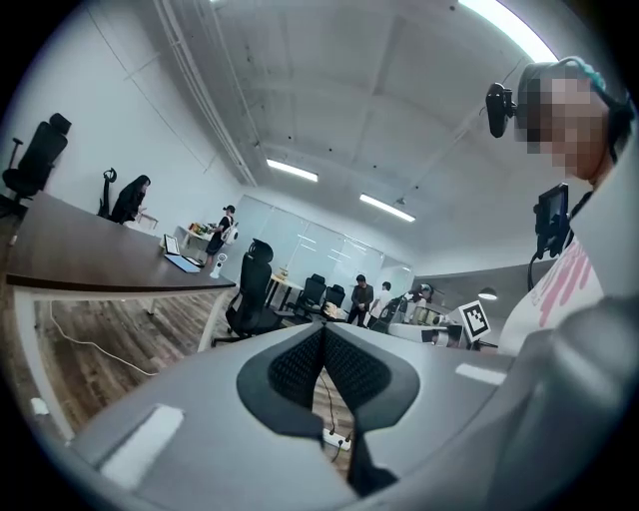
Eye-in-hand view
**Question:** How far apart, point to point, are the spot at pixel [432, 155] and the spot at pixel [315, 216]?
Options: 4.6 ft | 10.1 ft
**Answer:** 10.1 ft

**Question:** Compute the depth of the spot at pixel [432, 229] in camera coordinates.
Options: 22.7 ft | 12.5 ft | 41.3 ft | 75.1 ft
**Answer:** 12.5 ft

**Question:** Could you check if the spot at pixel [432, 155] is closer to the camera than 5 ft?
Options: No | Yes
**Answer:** No

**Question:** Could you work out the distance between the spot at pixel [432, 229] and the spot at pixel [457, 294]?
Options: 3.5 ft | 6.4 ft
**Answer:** 6.4 ft

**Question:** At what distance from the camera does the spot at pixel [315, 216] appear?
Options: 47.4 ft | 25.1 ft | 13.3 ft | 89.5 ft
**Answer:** 13.3 ft

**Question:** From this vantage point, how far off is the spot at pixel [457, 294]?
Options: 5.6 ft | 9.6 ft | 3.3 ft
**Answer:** 9.6 ft

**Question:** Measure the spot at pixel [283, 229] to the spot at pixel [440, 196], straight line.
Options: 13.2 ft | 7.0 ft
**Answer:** 13.2 ft

